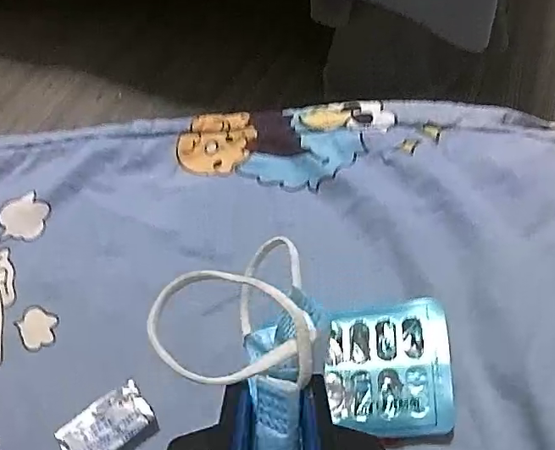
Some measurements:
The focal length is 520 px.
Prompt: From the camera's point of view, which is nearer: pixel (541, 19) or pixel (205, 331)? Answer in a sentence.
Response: It's pixel (205, 331).

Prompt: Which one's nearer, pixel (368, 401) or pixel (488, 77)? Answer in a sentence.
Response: Pixel (368, 401) sits closer.

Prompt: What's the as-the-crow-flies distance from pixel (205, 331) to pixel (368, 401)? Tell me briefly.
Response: Just about 97 mm.

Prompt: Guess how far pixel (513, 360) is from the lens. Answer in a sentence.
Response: That's 229 mm.

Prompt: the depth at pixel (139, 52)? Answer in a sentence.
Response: Its depth is about 806 mm.

